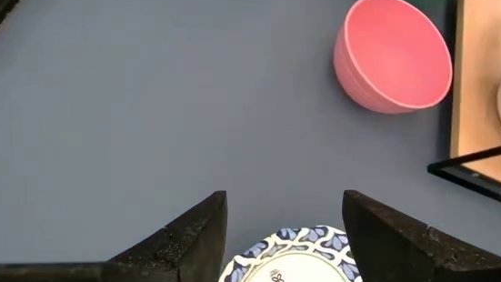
**For alignment with the pink bowl near x=393, y=64, is a left correction of the hand required? Return a boolean.**
false

**If I'm looking through this camera, how far away is the pink bowl near x=393, y=64 (inches)? Round it.**
around 16 in

